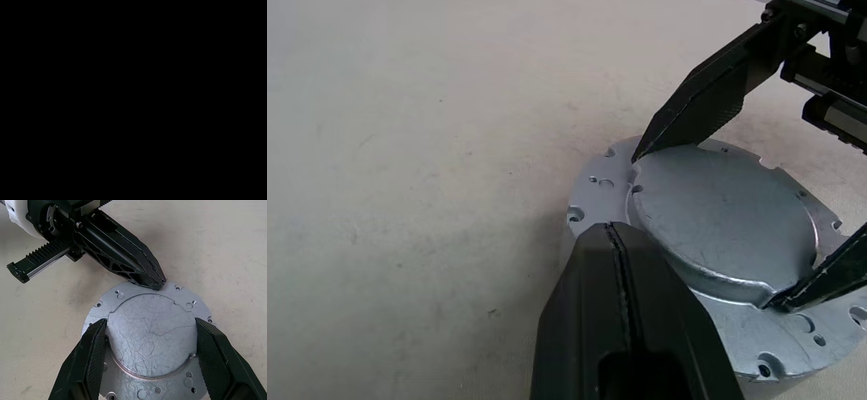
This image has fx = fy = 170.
Prompt: From where this photo was taken, how far away is the lid at 152,337? (in inches)
Response: 3.8 in from the camera.

Prompt: From where this photo was taken, how far away is the spot at 170,335? (in inches)
Response: 3.9 in from the camera.

Prompt: From where this photo was taken, how far away is the spot at 171,373? (in inches)
Response: 3.5 in from the camera.

Prompt: From where this photo was taken, how far away is the spot at 172,285? (in inches)
Response: 4.7 in from the camera.

Prompt: From where this photo was taken, how far away is the spot at 102,329? (in inches)
Response: 3.7 in from the camera.

Prompt: From where this photo was taken, how far away is the spot at 99,353? (in inches)
Response: 3.4 in from the camera.

Prompt: If I drew a straight line from the spot at 99,353 to the spot at 170,335, how long would it be? (in inches)
Response: ~1.7 in

